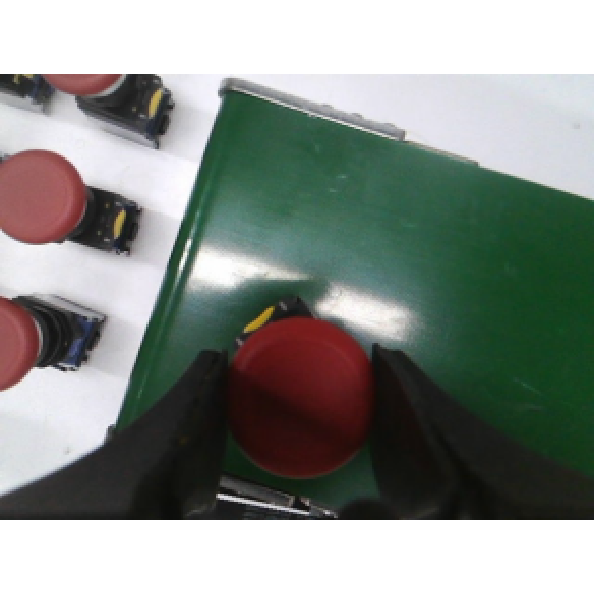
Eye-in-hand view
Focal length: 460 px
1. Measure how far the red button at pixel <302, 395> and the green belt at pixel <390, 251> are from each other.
Around 9.6 cm, point to point.
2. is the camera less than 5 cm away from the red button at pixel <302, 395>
Nope.
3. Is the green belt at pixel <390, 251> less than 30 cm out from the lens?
Yep.
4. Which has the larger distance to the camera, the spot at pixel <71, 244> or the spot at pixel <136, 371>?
The spot at pixel <71, 244> sits farther back.
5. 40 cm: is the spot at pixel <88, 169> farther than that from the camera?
Nope.
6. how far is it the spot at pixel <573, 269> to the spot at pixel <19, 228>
Somewhere around 22.4 cm.
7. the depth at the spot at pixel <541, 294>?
The camera is 18.9 cm from the spot at pixel <541, 294>.
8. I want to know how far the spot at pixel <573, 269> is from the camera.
18.9 cm.
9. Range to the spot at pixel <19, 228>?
I'd estimate 18.4 cm.
